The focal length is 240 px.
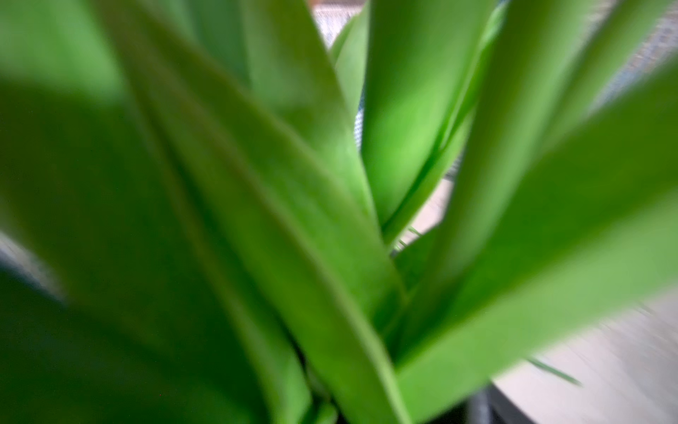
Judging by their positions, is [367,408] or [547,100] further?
[367,408]

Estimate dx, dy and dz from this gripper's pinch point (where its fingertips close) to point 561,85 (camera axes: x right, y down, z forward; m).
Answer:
(0.042, -0.070, -0.052)

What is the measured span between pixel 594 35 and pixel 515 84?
0.91 inches

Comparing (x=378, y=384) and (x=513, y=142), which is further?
(x=378, y=384)

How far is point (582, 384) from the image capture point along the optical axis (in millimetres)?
269

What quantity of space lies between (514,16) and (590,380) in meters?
0.420

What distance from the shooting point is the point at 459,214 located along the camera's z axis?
0.139 feet

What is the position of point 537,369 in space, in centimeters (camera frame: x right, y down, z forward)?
(25.2, 18.2, 28.1)

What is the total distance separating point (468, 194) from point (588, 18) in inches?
1.10

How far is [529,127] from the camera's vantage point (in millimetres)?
37

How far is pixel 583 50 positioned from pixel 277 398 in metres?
0.092

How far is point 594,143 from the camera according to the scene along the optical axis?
1.49 inches

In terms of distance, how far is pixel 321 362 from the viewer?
0.061m

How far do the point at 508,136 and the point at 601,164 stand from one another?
0.016 metres

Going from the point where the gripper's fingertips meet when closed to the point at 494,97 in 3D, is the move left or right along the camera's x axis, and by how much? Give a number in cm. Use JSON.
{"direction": "right", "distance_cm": 2.7}

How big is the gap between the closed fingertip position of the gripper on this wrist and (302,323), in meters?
0.048

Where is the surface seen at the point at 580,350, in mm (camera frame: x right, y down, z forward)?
(317, 169, 295)

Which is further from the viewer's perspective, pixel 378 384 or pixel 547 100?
pixel 378 384

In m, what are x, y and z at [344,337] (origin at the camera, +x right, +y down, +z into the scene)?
(0.005, 0.030, 0.058)

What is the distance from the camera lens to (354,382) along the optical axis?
6.0 cm

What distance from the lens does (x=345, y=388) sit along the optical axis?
61mm

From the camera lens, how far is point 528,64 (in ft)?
0.114

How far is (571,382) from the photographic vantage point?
27.0 centimetres
